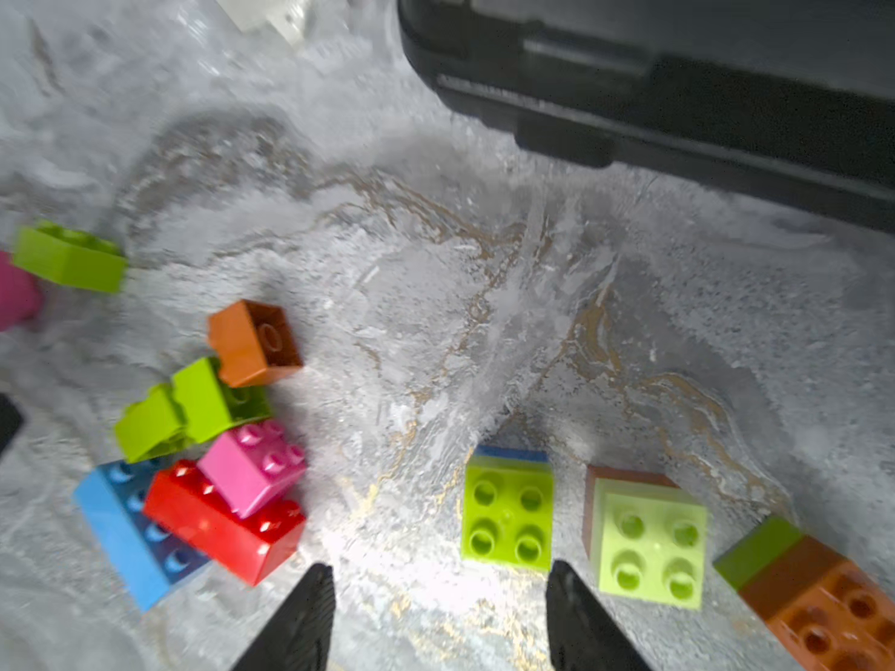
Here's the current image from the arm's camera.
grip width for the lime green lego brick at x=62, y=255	0.026 m.
